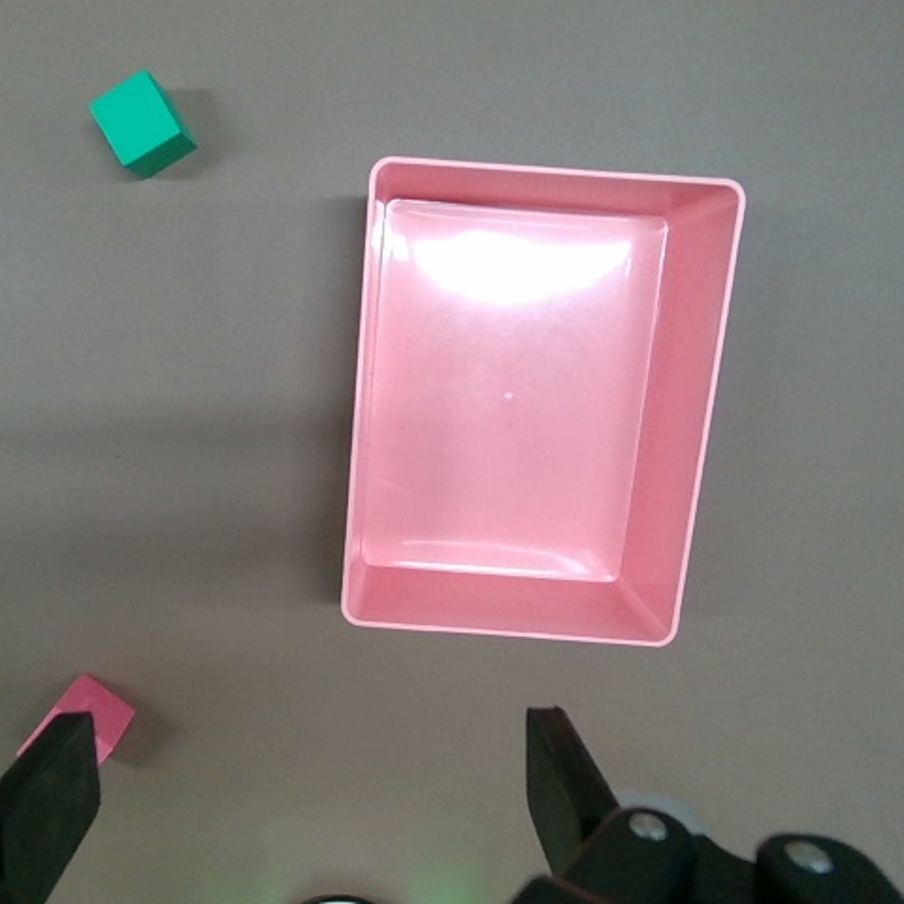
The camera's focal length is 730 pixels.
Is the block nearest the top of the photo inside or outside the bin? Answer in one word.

Outside

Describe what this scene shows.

An empty pink rectangular bin sits on a plain grey surface. A green block lies to the upper left of it, and a pink block at the lower left is partly hidden by a black gripper finger. Black gripper parts show along the bottom edge, with a small part of a dark-rimmed round object between them.

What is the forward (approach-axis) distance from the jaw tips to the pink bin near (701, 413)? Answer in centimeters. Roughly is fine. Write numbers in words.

Thirty-four centimetres

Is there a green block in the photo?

Yes, there is a green block.

